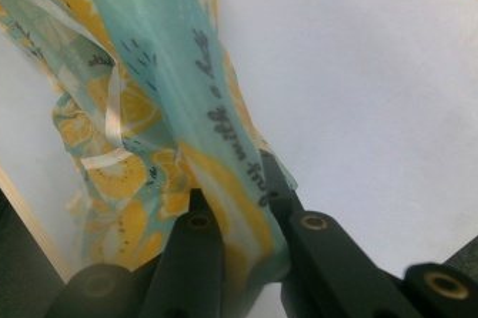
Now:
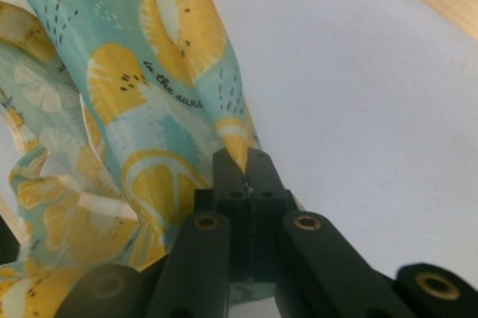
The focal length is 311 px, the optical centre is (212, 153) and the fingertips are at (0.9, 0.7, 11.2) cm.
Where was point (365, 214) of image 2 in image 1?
[352, 177]
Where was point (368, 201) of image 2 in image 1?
[357, 165]
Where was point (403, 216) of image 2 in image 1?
[388, 181]
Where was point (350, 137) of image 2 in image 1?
[347, 99]
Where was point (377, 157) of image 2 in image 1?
[371, 122]
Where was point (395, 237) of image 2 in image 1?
[378, 201]
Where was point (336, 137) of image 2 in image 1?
[333, 97]
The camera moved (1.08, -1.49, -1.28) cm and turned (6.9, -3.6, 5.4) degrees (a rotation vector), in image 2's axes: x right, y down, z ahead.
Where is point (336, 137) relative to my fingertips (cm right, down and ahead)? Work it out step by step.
Same point in image 1: (333, 97)
Lens distortion: small
With the camera's turn undone = (333, 97) rotated by (-6.9, 3.6, -5.4) degrees = (350, 122)
Parallax in y = 122 - 137 = -15 px
Pixels from centre = 122 - 153 = -31 px
Depth = (focal length * move down - pixels from centre * move ahead) / parallax = (311 * (-1.49) - (-31) * (-1.28)) / (-15) = (-463.39 - 39.68) / (-15) = -503.07 / (-15) = 33.5 cm
Right of the camera = (x - centre x) * depth / focal length = (336 - 212) * 33.5 / 311 = 13.4 cm
Down from the camera = (y - centre y) * depth / focal length = (137 - 153) * 33.5 / 311 = -1.7 cm
Offset = (right, down, depth) - fingertips = (13.4, -1.7, 33.5) - (0.9, 0.7, 11.2) = (12.5, -2.4, 22.3) cm
Between the fingers? no
